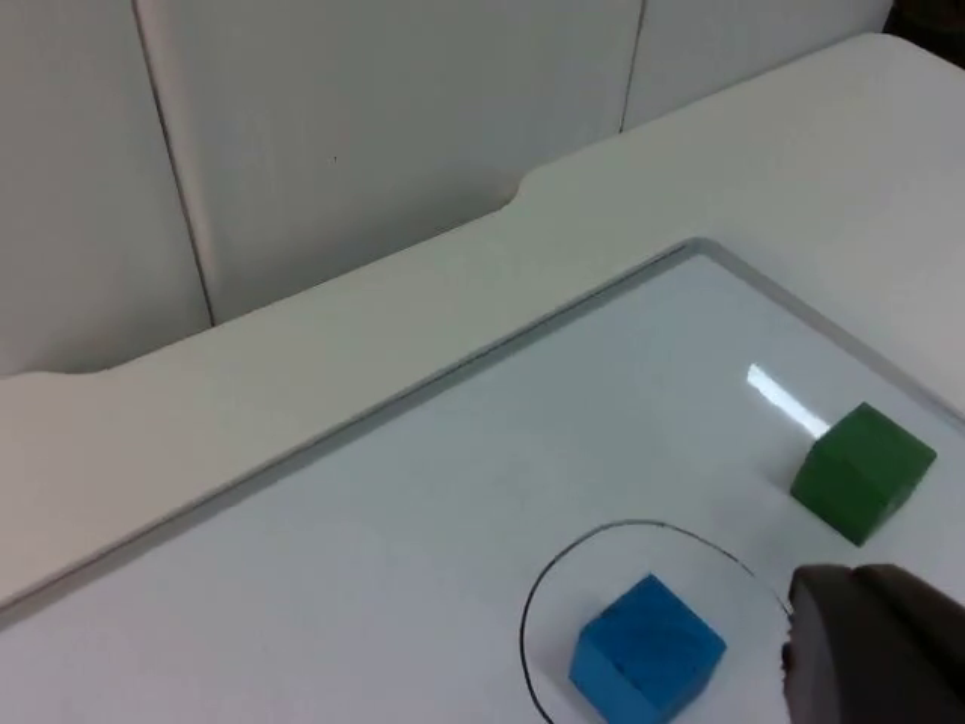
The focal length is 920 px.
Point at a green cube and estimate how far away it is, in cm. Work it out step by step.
Pixel: (860, 471)
Edge pixels: (823, 521), (895, 424)
Apparent size = sqrt((895 - 823)**2 + (521 - 424)**2) = 121 px
Real size ~ 6.8 cm
Depth = focal length * real size / apparent size = 920 * 6.8 / 121 = 51.7 cm
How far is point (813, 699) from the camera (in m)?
0.108
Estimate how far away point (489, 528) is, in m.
0.527
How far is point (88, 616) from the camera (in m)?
0.480
